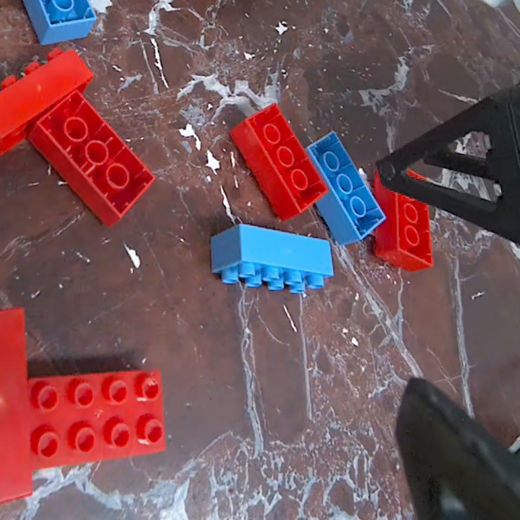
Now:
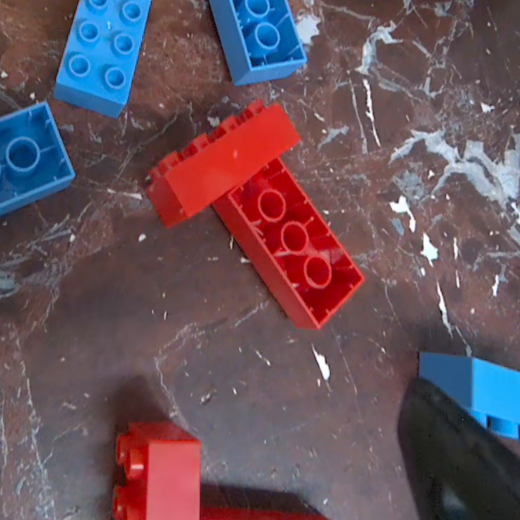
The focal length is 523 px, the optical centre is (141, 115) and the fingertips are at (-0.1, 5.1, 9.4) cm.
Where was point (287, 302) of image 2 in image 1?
[97, 206]
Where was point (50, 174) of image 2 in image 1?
out of view
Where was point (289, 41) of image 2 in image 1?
[82, 4]
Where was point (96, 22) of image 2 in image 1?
out of view
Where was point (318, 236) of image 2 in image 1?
[117, 150]
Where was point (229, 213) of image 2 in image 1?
[41, 140]
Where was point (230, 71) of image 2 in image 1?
[37, 34]
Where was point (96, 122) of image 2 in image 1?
out of view
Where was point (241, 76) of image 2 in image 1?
[45, 35]
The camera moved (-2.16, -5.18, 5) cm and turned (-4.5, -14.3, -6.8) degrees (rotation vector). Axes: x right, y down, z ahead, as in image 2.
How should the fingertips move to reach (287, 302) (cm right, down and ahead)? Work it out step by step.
Match in image 1: (97, 206)
Lens distortion: small
Corrected for the turn = (97, 206) rotated by (4.5, 14.3, 6.8) degrees = (220, 167)
Parallax in y = 167 - 302 = -135 px
Pixels from centre = 167 - 115 = 52 px
Depth = (focal length × move down - pixels from centre × move ahead) / parallax = (523 × (-5.18) - 52 × 5) / (-135) = (-2709.14 - 260) / (-135) = -2969.14 / (-135) = 22.0 cm
Right of the camera ≈ 6.2 cm
Down from the camera ≈ 7.3 cm
From the fingertips = (right, down, depth) - fingertips = (6.2, 7.3, 22.0) - (-0.1, 5.1, 9.4) = (6.3, 2.2, 12.6) cm
Between the fingers? no
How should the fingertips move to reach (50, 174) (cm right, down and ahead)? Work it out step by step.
Match in image 1: out of view, so can't triangulate
Depth ≈ 21.4 cm
Right of the camera = (x - centre x) × depth / focal length = (50 - 141) × 21.4 / 523 = -3.7 cm
Down from the camera = (y - centre y) × depth / focal length = (174 - 115) × 21.4 / 523 = 2.4 cm
From the fingertips = (right, down, depth) - fingertips = (-3.7, 2.4, 21.4) - (-0.1, 5.1, 9.4) = (-3.6, -2.7, 12.0) cm
Between the fingers? no
